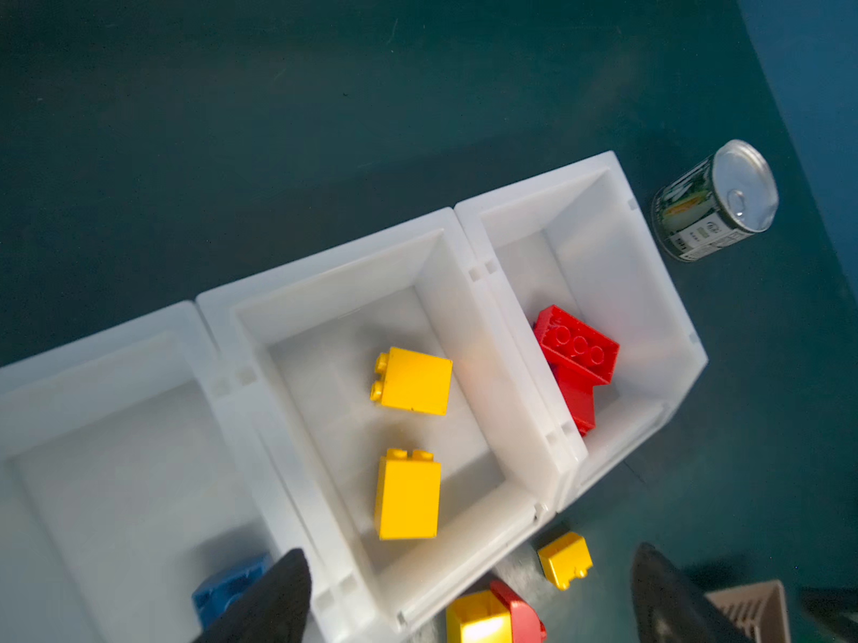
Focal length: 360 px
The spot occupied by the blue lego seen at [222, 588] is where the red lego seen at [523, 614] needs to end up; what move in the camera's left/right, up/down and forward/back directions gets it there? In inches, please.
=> Left by 6.2 in / up by 1.5 in / back by 1.5 in.
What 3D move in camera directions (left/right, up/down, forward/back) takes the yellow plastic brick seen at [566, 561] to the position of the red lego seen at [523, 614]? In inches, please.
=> Left by 1.3 in / down by 0.5 in / back by 1.2 in.
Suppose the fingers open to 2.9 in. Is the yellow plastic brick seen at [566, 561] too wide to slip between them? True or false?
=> False.
